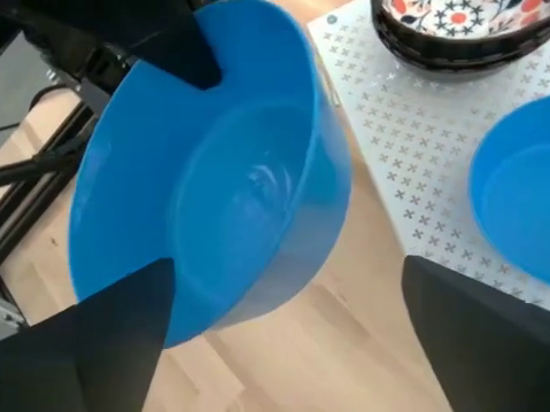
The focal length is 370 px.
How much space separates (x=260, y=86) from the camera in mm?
158

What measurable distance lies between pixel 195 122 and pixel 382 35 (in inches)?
6.08

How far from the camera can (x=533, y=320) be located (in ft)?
0.225

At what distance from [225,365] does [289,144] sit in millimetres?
347

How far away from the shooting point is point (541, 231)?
239 millimetres

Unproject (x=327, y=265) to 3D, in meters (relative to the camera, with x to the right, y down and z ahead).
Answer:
(0.059, 0.067, 0.420)

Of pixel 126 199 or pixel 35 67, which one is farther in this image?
pixel 35 67

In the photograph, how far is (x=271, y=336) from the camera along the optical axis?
41.8 cm

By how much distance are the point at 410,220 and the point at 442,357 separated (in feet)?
0.650

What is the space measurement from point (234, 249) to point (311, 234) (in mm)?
55

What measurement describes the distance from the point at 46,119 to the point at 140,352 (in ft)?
2.240

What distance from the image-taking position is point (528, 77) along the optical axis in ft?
0.913

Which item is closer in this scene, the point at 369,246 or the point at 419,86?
the point at 419,86

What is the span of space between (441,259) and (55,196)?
0.562 meters

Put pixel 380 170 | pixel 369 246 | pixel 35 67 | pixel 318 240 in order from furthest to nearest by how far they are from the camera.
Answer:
1. pixel 35 67
2. pixel 369 246
3. pixel 380 170
4. pixel 318 240

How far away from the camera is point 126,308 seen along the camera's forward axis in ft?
0.236

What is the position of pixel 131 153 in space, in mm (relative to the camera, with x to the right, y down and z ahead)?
(-67, -25, 170)

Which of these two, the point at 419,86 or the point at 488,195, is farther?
the point at 419,86

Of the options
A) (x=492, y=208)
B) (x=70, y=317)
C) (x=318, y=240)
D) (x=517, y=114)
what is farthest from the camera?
(x=492, y=208)

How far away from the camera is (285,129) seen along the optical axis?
15.7cm

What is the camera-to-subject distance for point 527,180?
0.820ft

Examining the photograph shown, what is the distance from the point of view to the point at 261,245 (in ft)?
0.495

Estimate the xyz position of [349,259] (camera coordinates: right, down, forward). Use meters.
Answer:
(0.082, 0.060, 0.414)
